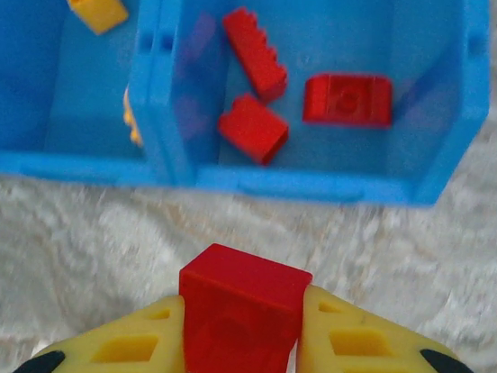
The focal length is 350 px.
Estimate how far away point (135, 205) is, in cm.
28.3
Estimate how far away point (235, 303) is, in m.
0.084
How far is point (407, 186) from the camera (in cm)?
19.9
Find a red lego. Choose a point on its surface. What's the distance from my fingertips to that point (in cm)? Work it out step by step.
Where the fingertips would meet: at (242, 312), depth: about 9.3 cm
Red lego: at (243, 298), depth: about 8.3 cm
Ahead = object depth - fingertip depth = 8.3 - 9.3 = -1.0 cm
Right of the fingertips: about 0.0 cm
Down from the fingertips: about -0.7 cm
Straight-line distance = sqrt(ahead^2 + right^2 + down^2) = sqrt((-1.0)^2 + 0.0^2 + (-0.7)^2) = 1.2 cm
